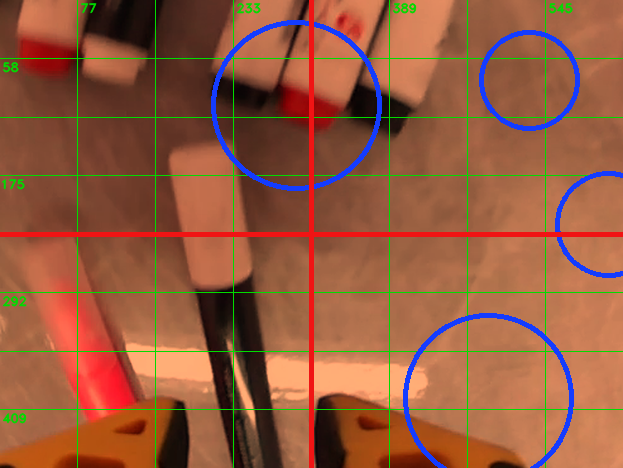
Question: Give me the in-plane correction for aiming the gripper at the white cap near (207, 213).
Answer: 1.3 cm to the left and 1.7 cm up

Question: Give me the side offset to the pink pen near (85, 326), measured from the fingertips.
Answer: 4.5 cm to the left

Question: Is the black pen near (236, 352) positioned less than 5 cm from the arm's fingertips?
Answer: Yep

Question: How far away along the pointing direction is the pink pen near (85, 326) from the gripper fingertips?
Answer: 3.2 cm

